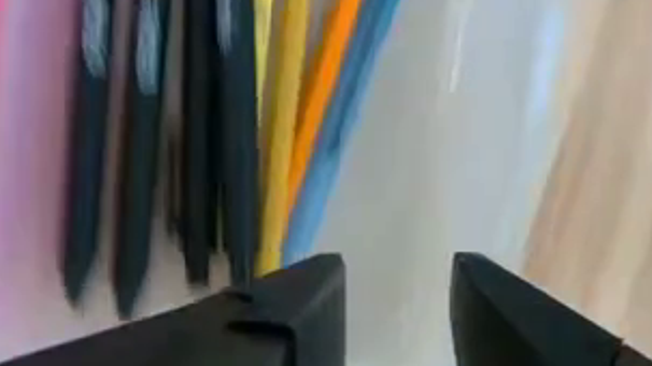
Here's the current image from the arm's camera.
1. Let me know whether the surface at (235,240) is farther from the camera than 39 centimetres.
no
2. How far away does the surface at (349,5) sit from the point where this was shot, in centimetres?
19.2 centimetres
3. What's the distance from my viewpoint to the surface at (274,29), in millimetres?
189 millimetres
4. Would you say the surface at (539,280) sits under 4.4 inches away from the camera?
no
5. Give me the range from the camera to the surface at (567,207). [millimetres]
233 millimetres
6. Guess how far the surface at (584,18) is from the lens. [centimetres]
22.9 centimetres
